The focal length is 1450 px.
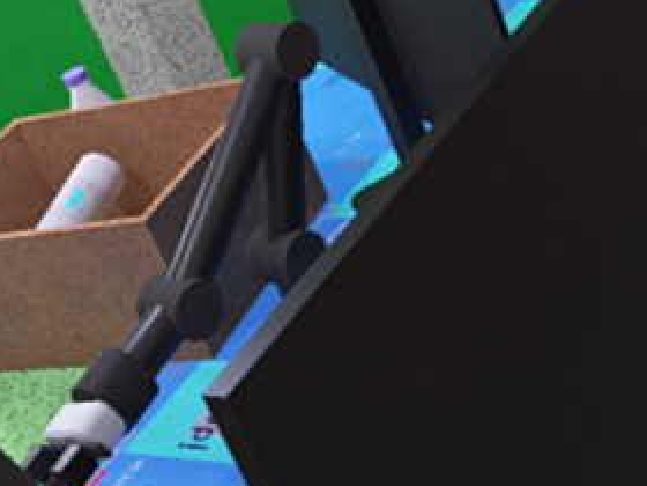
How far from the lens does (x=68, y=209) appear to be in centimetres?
168.8

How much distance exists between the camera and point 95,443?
3.683ft

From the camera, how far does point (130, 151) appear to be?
1.773 meters

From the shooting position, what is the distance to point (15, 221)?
1.809 meters

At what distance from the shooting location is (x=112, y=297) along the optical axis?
58.71 inches

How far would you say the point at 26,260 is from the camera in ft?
4.963

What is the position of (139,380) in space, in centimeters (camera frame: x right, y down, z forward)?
(-14.8, 11.0, 118.1)

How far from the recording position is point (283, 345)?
2.922ft

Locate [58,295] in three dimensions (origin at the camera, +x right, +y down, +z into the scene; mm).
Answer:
(-277, 54, 1523)

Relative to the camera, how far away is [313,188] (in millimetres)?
1670

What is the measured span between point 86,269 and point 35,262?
6.3cm

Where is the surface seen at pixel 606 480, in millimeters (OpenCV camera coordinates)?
(231, 193, 1212)

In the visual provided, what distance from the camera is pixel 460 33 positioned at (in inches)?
50.54
